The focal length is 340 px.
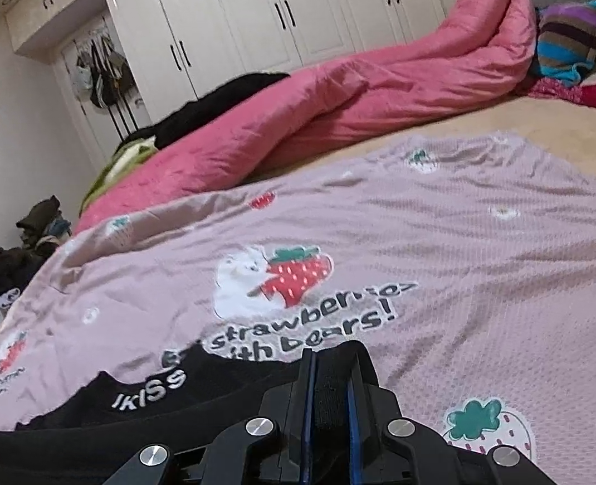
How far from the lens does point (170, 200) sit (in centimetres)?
66.7

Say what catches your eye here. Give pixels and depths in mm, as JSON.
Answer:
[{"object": "black garment", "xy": [98, 445], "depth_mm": 175}, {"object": "striped cushion", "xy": [569, 38], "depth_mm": 655}, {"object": "bedspread", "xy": [499, 272], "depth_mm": 249}]

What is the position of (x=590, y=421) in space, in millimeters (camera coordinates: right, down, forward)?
(168, 100, 122)

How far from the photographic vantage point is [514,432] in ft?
0.474

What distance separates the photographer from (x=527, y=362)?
17.7 cm

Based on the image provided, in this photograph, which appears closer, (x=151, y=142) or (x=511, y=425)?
(x=511, y=425)

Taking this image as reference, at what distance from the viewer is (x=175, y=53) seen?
6.977 feet

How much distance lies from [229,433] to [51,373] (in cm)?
44.6

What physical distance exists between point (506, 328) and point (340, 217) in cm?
27.7

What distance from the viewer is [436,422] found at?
17.6 centimetres

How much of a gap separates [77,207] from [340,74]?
2711 mm

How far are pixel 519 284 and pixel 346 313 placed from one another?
147mm

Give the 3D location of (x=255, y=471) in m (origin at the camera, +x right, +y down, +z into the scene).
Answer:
(-0.011, 0.049, 0.062)

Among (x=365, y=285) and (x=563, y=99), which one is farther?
(x=563, y=99)

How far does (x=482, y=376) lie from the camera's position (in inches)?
7.33

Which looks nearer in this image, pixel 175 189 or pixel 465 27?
pixel 175 189

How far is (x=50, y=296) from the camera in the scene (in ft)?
1.846

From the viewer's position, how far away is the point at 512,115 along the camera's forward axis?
0.688 meters
